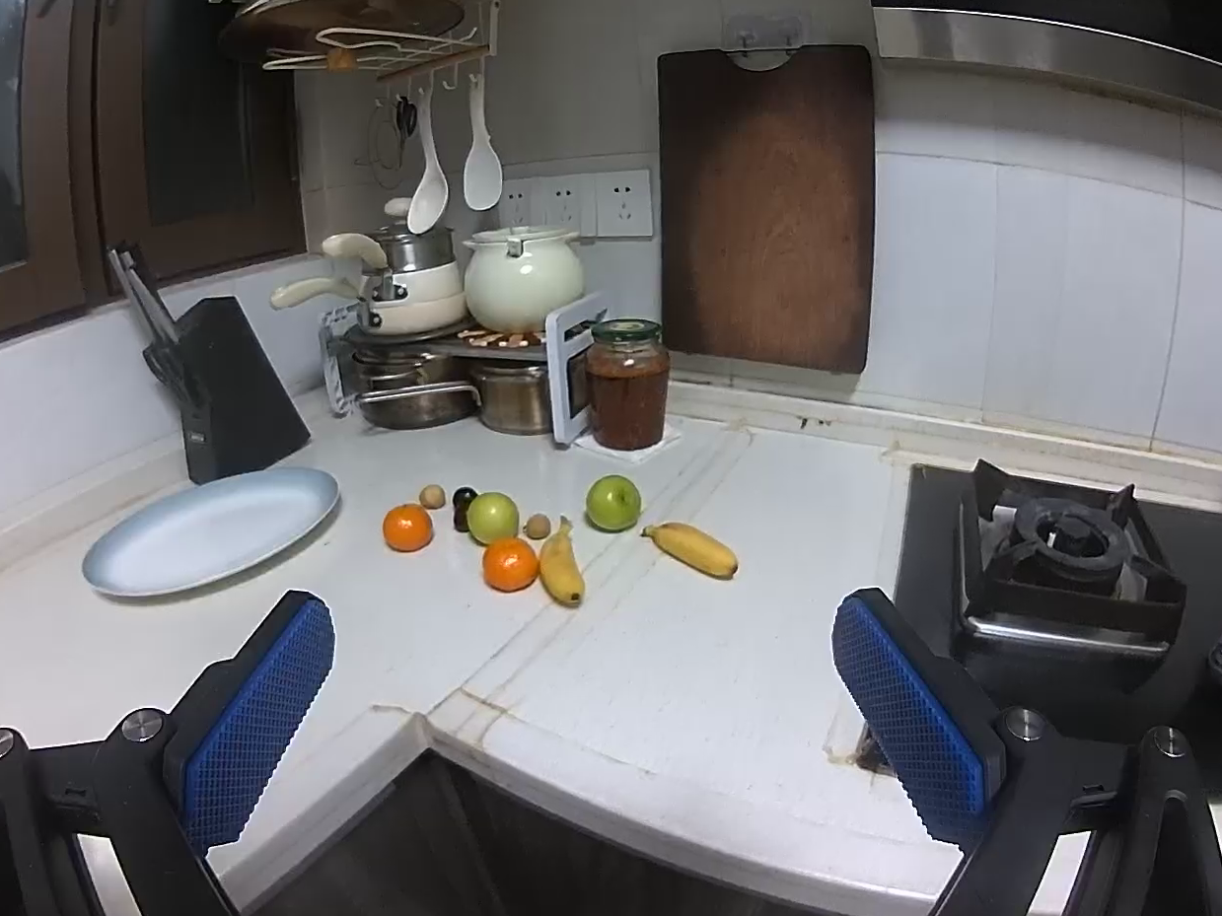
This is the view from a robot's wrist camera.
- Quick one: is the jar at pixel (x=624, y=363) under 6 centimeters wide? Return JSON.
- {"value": false}
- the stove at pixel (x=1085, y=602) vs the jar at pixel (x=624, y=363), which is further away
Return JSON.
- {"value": "jar"}
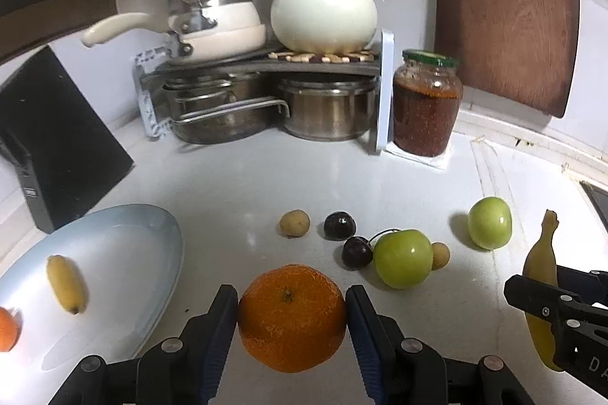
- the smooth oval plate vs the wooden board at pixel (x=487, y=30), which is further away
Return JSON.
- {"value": "wooden board"}
